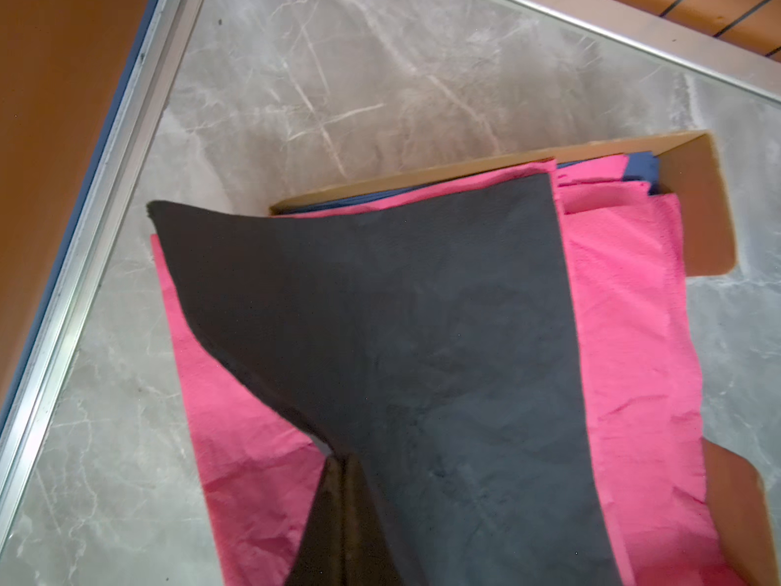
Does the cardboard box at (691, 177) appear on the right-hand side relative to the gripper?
yep
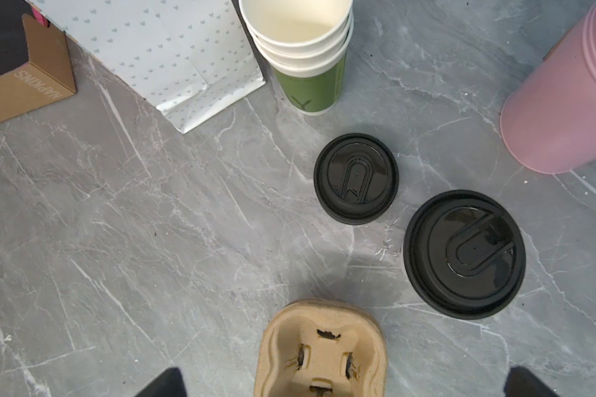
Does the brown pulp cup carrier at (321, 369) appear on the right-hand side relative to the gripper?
nope
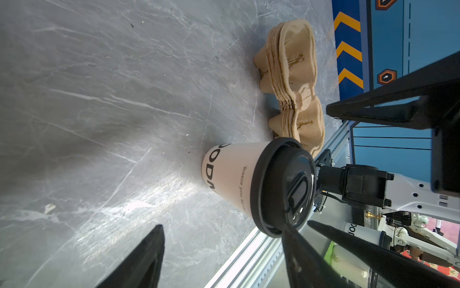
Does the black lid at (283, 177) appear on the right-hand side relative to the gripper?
yep
